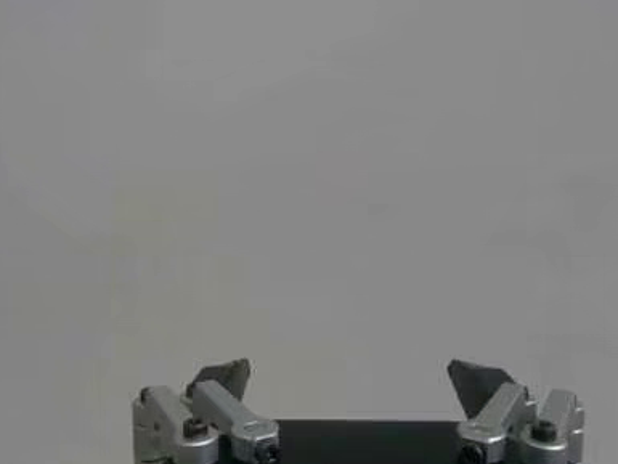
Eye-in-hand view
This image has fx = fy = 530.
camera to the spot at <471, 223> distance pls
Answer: 413 millimetres, roughly.
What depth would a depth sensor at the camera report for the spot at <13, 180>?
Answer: Looks like 727 millimetres.
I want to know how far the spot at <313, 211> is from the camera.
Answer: It's about 486 millimetres away.
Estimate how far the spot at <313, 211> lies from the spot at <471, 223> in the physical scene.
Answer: Best guess: 145 millimetres.
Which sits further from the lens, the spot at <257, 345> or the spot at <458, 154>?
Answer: It would be the spot at <257, 345>.
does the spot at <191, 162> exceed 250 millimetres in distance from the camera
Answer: Yes.
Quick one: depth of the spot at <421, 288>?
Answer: 427 millimetres or so.
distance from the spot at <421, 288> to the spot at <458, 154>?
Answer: It's about 112 millimetres.
